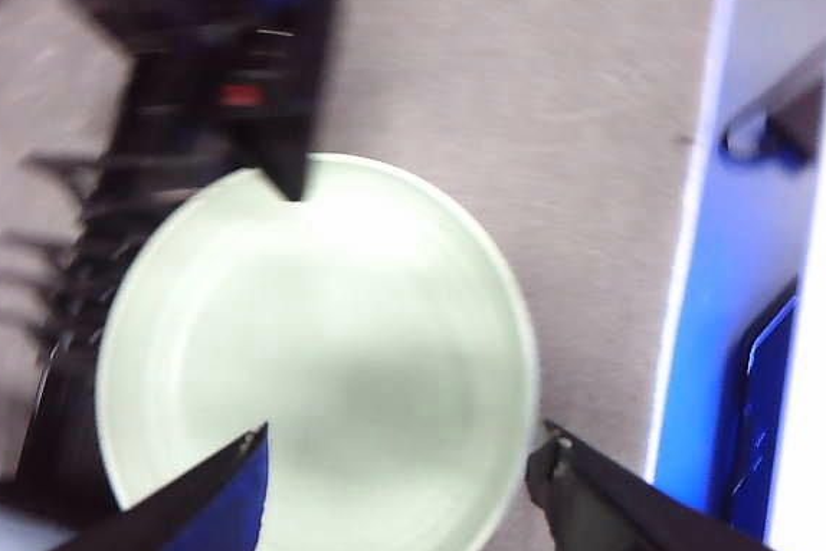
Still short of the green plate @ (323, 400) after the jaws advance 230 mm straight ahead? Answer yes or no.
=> No.
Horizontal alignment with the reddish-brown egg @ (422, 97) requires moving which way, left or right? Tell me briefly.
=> I can't find the reddish-brown egg in this picture.
